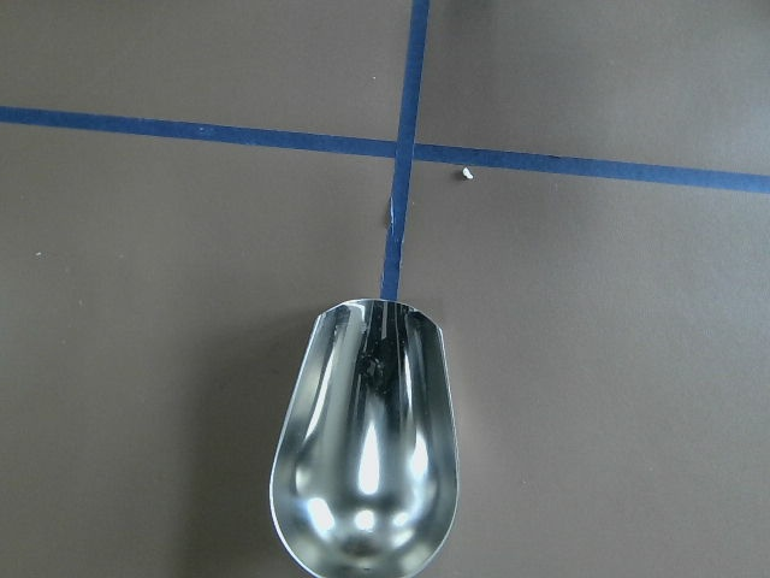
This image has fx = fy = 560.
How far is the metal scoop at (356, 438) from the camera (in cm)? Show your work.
Physical size ≈ 9.4 cm
Opposite edges: (280, 438), (454, 438)
Size in pixels = 454 - 280 = 174 px
Depth = focal length * physical size / size in pixels = 560 * 9.4 / 174 = 30.3 cm
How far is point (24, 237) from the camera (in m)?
0.339
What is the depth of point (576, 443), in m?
0.321
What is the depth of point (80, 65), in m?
0.339
